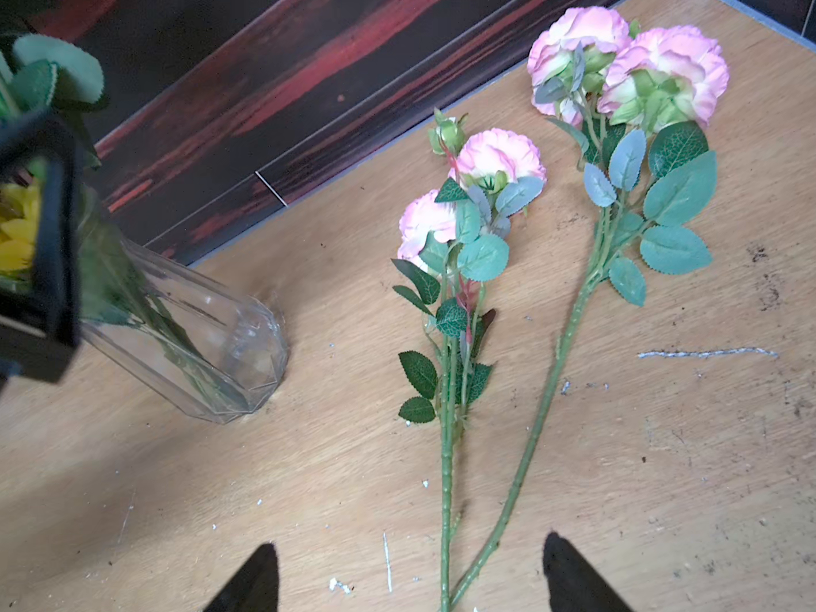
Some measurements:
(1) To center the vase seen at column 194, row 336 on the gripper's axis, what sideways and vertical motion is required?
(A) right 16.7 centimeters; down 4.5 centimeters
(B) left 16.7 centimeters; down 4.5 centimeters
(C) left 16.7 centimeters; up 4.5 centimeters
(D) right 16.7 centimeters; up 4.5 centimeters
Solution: (B) left 16.7 centimeters; down 4.5 centimeters
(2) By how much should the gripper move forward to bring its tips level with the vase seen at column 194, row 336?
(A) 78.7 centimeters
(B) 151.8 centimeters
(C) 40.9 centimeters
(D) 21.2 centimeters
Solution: (D) 21.2 centimeters
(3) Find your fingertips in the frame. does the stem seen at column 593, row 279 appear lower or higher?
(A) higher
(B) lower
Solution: (A) higher
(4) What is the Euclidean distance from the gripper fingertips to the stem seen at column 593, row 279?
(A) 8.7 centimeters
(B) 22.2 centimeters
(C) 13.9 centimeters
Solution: (B) 22.2 centimeters
